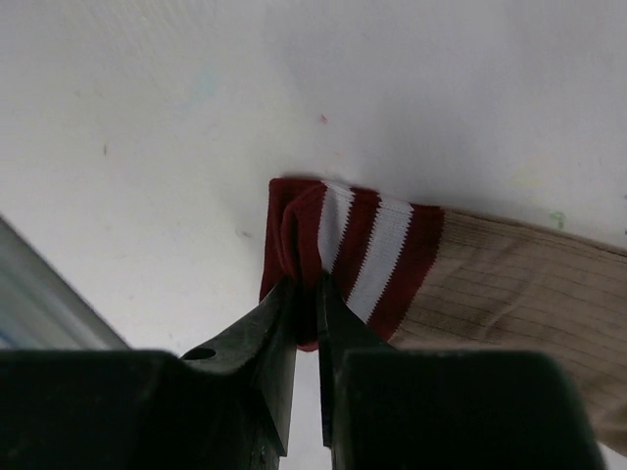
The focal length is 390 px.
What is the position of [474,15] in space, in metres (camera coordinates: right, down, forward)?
(0.037, -0.053, 0.092)

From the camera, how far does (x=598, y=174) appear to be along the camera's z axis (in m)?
0.108

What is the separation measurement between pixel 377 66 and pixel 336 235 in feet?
0.187

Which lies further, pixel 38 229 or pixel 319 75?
pixel 38 229

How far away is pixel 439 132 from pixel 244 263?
0.091 metres

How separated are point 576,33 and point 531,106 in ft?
0.060

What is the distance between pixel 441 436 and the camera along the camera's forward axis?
30mm

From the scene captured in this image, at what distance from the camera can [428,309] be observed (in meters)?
0.140

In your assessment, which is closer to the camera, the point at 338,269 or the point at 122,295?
the point at 338,269

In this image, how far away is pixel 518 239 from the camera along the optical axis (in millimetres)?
123

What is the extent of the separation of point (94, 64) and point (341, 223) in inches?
3.70

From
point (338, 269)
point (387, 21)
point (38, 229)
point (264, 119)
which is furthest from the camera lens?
point (38, 229)

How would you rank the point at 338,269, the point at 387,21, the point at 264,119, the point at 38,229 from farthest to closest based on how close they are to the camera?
the point at 38,229
the point at 338,269
the point at 264,119
the point at 387,21

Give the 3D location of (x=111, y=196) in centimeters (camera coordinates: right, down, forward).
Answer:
(-8.4, -1.5, 15.2)

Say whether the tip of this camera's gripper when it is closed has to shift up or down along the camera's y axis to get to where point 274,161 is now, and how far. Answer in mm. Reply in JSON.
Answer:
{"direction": "up", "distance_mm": 42}

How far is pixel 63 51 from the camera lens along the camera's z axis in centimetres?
12.0

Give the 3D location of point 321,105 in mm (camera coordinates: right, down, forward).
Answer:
(0, -38, 113)

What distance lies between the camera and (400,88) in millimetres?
106

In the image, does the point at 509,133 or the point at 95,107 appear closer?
the point at 509,133

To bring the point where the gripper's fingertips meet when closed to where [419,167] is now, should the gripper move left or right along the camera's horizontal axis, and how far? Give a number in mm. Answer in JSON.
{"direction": "right", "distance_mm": 36}

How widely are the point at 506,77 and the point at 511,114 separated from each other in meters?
0.010

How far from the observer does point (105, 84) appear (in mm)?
124

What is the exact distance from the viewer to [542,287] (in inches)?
5.03

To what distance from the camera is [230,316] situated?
0.182 meters

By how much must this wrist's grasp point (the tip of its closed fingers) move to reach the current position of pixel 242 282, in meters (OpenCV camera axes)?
(-0.029, 0.003, 0.017)

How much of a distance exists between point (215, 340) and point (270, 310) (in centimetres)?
2.2

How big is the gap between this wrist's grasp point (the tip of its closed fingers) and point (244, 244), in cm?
2.9
